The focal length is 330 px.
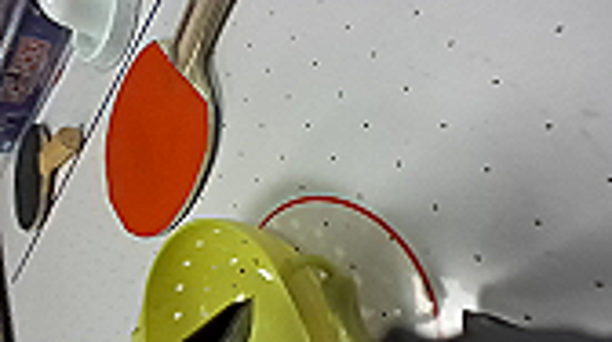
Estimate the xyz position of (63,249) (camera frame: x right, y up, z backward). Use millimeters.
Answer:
(-303, -99, -412)

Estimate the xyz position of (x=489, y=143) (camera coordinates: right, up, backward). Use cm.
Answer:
(7.4, 1.1, -13.2)

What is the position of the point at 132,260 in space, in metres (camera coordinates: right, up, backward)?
(-0.160, -0.083, -0.306)

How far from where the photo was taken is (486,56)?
13.4 cm

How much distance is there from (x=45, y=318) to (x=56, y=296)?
5.3 cm

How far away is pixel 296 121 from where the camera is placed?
0.639 ft

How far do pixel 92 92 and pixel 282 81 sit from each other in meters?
0.291

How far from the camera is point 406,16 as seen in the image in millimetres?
155

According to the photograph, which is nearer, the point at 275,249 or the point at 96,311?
the point at 275,249

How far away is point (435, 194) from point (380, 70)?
0.215ft

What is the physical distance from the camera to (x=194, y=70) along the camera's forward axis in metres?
0.240

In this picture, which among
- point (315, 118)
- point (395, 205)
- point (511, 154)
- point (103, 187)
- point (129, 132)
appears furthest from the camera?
point (103, 187)

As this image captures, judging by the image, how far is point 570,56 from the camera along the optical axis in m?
0.117

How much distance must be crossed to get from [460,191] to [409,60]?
0.065 metres

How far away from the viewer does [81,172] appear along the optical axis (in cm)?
38.6

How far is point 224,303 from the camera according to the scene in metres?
0.204

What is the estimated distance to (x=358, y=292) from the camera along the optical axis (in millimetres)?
166

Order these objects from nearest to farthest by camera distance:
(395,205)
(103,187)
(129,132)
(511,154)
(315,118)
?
(511,154)
(395,205)
(315,118)
(129,132)
(103,187)

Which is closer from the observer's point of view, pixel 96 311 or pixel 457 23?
pixel 457 23

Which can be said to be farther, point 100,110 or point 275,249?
point 100,110

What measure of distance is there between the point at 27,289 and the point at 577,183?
0.664 meters

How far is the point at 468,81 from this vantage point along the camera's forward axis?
13.8cm

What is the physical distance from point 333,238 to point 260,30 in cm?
14.2
